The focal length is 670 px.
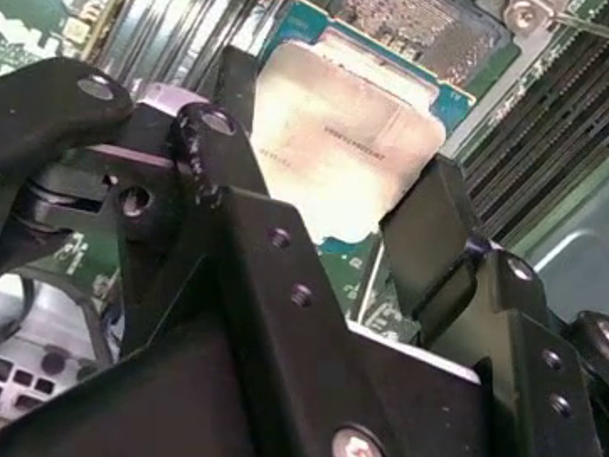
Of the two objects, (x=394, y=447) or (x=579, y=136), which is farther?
(x=579, y=136)

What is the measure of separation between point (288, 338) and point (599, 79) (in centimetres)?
17.3

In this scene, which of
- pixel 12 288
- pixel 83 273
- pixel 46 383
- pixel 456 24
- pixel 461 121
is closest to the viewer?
pixel 456 24

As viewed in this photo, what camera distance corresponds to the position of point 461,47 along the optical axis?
7.76 inches

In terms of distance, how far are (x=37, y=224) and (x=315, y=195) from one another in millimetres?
70

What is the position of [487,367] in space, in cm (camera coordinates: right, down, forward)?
(2.7, 2.0, 10.0)

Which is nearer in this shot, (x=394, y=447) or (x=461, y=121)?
(x=394, y=447)

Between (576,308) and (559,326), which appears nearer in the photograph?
(559,326)

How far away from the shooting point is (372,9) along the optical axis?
18.8 cm

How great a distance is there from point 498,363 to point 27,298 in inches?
8.91

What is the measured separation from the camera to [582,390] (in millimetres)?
95

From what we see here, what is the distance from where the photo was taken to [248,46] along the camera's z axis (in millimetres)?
198

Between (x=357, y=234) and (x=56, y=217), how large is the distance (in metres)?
0.079

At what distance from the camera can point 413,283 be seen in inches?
5.59

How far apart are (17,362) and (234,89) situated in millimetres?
222

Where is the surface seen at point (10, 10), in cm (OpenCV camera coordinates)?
(-8.8, -6.5, 19.1)

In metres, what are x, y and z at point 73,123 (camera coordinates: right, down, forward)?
(-0.033, -0.015, 0.095)

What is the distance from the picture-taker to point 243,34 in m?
0.196

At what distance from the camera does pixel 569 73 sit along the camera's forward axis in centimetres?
20.5

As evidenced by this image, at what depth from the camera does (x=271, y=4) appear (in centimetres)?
19.0

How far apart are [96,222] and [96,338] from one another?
15.0cm

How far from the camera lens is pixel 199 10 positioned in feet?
0.626

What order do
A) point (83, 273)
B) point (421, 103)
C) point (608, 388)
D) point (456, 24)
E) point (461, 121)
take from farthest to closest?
point (83, 273), point (461, 121), point (456, 24), point (421, 103), point (608, 388)
